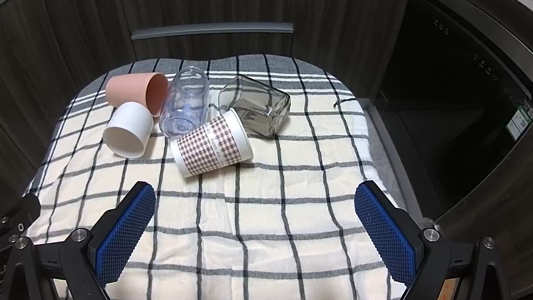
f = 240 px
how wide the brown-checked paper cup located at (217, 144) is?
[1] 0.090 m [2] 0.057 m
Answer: [2] 0.057 m
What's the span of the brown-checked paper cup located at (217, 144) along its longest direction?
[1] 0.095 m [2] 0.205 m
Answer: [1] 0.095 m
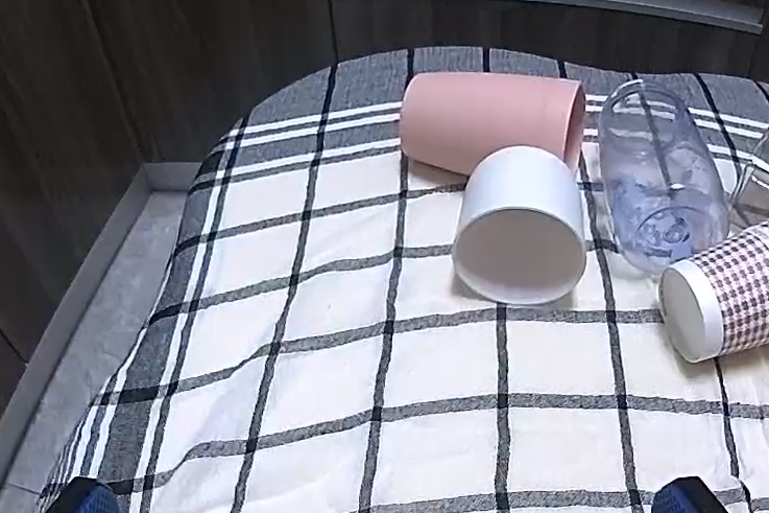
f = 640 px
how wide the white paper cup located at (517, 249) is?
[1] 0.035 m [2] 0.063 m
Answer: [2] 0.063 m
